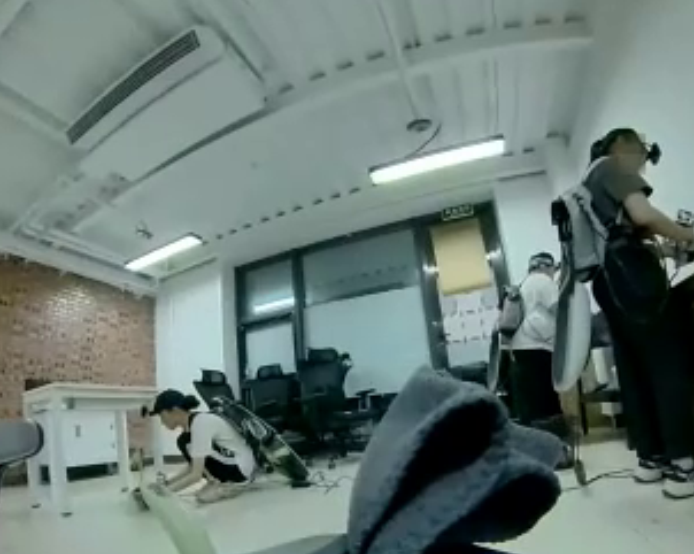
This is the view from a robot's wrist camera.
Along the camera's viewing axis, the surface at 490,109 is 2.98 metres out.
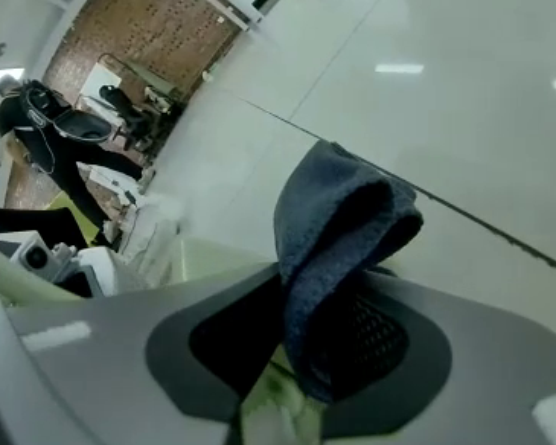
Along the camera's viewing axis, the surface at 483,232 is 0.10 metres out.
